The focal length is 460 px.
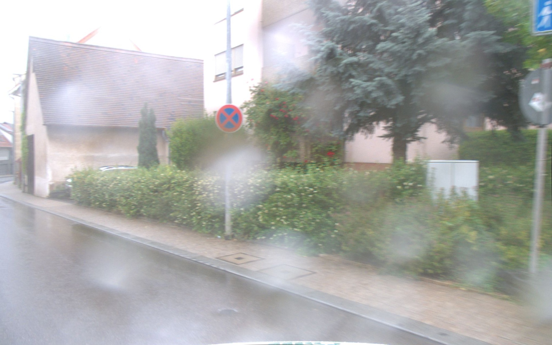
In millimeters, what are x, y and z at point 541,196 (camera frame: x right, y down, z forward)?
(4126, 409, 7341)

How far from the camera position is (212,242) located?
983cm

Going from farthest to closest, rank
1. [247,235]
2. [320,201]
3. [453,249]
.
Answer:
[247,235]
[320,201]
[453,249]

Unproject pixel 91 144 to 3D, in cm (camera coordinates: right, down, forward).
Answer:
(-1130, -144, 2776)

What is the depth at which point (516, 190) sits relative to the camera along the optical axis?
7561 millimetres

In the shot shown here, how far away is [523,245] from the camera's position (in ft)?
18.8

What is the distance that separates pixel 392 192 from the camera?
7493mm

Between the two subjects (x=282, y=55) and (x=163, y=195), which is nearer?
(x=282, y=55)

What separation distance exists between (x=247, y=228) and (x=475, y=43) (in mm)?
5458

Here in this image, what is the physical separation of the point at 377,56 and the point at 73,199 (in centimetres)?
2071

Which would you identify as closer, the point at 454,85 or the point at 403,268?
the point at 403,268

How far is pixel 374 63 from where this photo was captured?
30.1 ft

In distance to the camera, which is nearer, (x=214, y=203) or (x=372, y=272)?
(x=372, y=272)

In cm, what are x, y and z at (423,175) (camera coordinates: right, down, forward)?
(234, 9, 759)

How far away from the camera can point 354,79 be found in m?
9.15

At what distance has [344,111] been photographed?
10293 millimetres

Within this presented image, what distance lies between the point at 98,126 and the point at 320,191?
75.2ft

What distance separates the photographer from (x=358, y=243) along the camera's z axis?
7.04m

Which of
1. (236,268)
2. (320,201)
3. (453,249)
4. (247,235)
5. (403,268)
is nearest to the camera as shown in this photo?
(453,249)

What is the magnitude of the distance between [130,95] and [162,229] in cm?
2020

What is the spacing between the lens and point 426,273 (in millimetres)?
6252

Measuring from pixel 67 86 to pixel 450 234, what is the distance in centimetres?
2769

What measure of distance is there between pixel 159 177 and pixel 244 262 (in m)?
6.18
